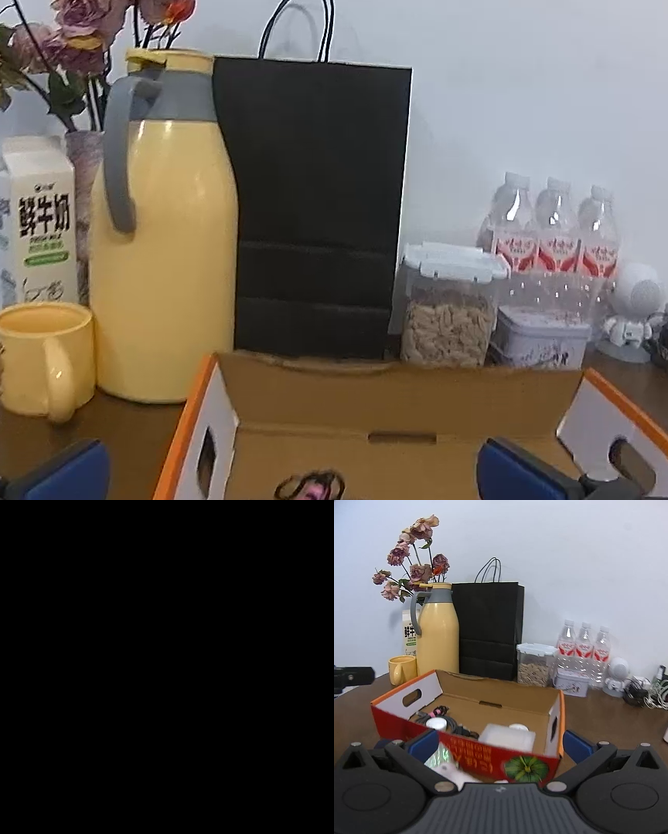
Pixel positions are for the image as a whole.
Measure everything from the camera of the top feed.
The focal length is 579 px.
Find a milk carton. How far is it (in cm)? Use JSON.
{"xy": [34, 226], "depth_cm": 54.4}
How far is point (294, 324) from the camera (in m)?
0.637
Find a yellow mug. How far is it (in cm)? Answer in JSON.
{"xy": [45, 358], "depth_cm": 42.6}
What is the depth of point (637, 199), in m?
0.700
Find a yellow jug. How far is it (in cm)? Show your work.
Pixel: (162, 263)
Edge pixels: (90, 224), (237, 229)
Size in pixels = √((237 − 90)² + (229 − 224)²) = 147 px
Physical size ≈ 13.1 cm
Distance from the camera = focal length × physical size ÷ size in pixels = 579 × 13.1 ÷ 147 = 51.6 cm
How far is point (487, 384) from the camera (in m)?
0.461
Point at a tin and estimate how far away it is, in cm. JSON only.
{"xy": [541, 336], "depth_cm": 61.5}
